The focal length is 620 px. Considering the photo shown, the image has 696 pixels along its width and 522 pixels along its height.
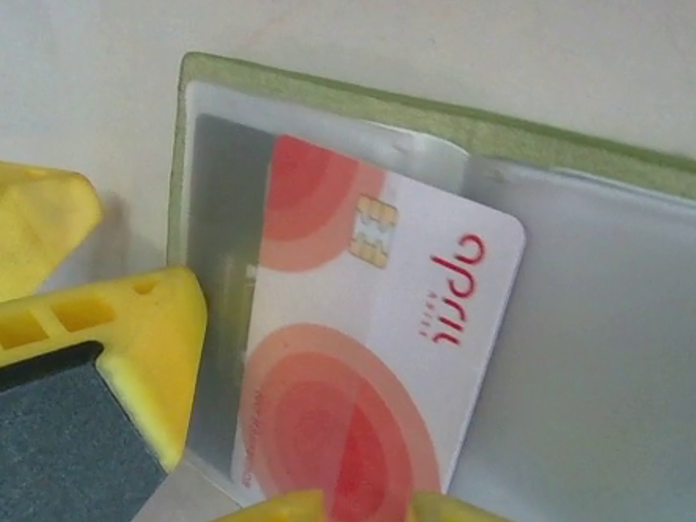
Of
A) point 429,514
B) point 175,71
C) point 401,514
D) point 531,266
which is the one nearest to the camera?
point 429,514

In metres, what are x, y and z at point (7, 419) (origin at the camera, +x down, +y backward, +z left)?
(0.025, -0.096, 0.054)

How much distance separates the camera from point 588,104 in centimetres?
9.5

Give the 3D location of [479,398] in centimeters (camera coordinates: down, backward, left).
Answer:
(2.6, -11.4, -2.5)

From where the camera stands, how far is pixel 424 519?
0.078 metres

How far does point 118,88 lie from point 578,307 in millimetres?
142

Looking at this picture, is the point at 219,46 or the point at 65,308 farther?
the point at 219,46

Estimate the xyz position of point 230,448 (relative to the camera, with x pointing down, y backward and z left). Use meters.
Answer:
(0.052, -0.169, 0.033)

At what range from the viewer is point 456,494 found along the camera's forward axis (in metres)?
0.121

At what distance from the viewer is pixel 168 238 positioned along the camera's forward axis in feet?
0.571

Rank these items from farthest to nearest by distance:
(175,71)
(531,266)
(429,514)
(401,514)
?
(175,71)
(401,514)
(531,266)
(429,514)

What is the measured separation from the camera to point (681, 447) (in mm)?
92

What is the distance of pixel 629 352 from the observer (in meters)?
0.095

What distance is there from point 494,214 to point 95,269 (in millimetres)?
147

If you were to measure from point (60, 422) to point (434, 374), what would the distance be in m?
0.067

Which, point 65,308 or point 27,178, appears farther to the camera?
point 27,178

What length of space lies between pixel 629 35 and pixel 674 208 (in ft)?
0.085

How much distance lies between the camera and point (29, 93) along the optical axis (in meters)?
0.217

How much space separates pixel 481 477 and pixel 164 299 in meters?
0.071

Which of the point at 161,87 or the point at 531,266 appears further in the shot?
the point at 161,87

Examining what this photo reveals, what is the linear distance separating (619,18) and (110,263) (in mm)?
161

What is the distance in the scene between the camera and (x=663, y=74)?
0.088 meters

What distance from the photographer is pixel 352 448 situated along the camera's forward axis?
137 mm
